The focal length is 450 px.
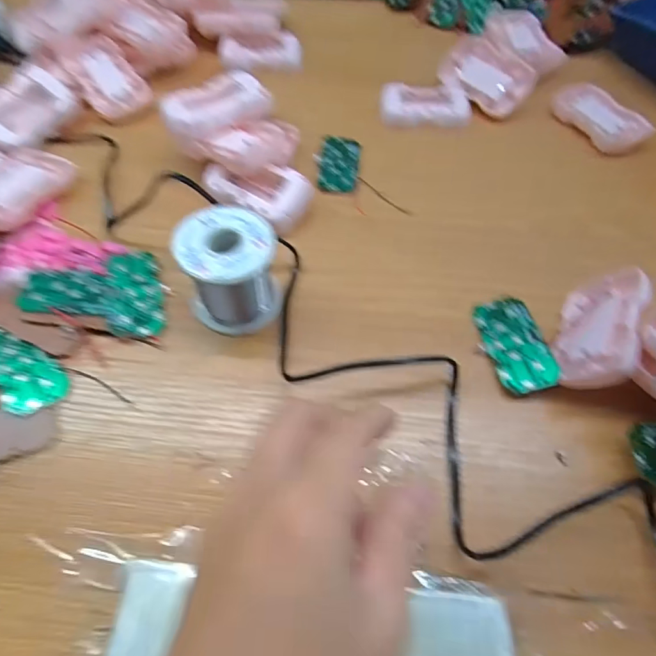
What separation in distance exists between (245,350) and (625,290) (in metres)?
0.256

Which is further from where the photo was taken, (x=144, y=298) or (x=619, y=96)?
(x=619, y=96)

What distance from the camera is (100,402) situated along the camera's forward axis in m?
0.295

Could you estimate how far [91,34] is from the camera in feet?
1.472

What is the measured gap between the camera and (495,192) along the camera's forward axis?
0.410 metres

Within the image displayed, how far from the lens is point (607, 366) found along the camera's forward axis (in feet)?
0.907

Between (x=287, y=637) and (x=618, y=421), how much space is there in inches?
10.00

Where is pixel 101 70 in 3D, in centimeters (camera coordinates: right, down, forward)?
(-22.1, -25.3, 44.4)

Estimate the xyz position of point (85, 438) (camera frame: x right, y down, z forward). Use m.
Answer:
(-0.151, 0.069, 0.283)

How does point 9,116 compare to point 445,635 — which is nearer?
point 445,635

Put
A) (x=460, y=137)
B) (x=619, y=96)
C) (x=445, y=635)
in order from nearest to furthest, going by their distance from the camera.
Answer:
(x=445, y=635) → (x=460, y=137) → (x=619, y=96)

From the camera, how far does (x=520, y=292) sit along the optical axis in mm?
347

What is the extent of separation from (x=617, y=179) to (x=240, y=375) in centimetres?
38.4

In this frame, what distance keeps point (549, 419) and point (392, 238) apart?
184mm

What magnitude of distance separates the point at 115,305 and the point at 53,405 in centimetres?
7.7

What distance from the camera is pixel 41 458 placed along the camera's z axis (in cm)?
27.4

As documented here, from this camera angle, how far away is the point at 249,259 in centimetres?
28.2

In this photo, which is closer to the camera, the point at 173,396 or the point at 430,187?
the point at 173,396

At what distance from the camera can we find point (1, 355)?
301mm

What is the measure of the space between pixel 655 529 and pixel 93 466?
12.96 inches

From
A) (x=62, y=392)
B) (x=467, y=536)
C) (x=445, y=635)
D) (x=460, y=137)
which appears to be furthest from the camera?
(x=460, y=137)

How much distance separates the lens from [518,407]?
0.301 meters

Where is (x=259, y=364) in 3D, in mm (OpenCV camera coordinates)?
(-47, 25, 313)
